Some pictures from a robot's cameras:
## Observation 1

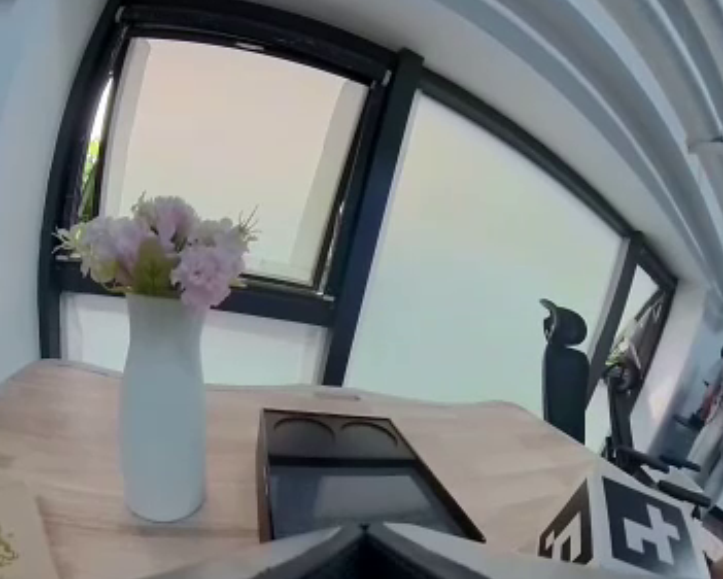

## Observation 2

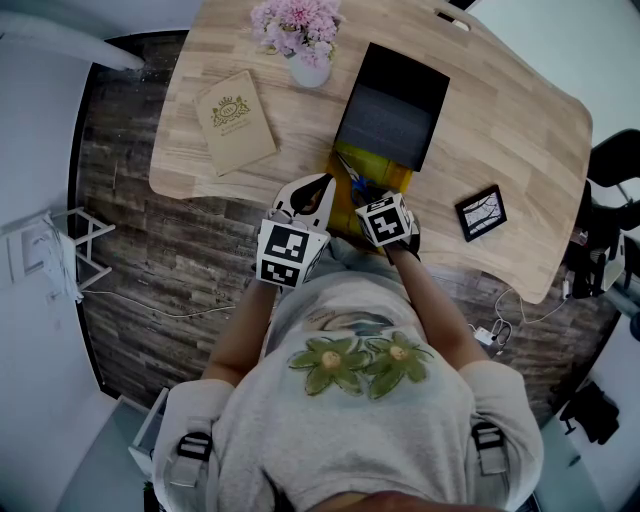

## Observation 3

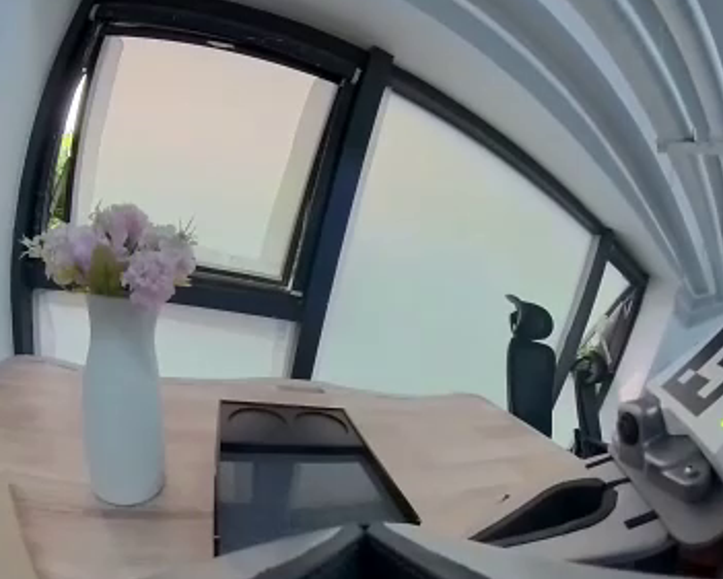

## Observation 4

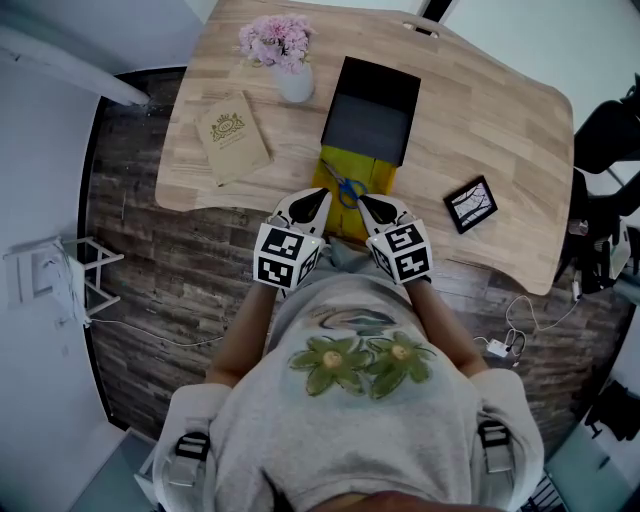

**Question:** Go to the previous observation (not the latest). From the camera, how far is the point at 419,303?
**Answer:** 131.8 cm

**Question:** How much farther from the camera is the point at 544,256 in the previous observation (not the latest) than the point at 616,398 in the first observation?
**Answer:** 49.4 cm

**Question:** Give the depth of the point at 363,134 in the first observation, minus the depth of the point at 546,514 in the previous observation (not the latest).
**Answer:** 87.0 cm

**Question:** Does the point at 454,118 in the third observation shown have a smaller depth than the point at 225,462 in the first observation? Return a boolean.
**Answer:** false

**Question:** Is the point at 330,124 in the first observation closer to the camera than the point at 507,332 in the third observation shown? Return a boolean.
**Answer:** true

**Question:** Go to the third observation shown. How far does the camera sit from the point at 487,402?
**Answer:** 98.0 cm

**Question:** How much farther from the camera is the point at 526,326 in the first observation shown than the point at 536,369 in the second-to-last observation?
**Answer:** 34.3 cm

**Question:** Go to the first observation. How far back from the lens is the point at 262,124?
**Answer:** 101.5 cm

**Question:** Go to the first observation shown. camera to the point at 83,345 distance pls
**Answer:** 79.0 cm

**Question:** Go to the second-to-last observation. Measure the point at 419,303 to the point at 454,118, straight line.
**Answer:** 77.1 cm

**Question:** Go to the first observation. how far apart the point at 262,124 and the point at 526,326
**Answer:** 142.8 cm

